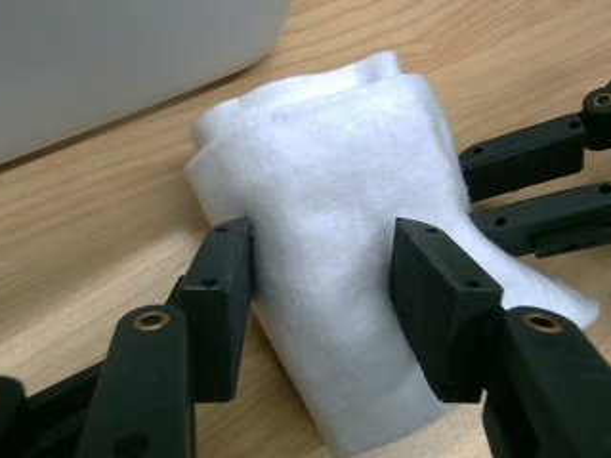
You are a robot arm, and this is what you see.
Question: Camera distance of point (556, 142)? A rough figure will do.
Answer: Approx. 173 mm.

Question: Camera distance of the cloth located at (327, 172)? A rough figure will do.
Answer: Approx. 134 mm.

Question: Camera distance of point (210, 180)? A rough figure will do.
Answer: Approx. 124 mm.

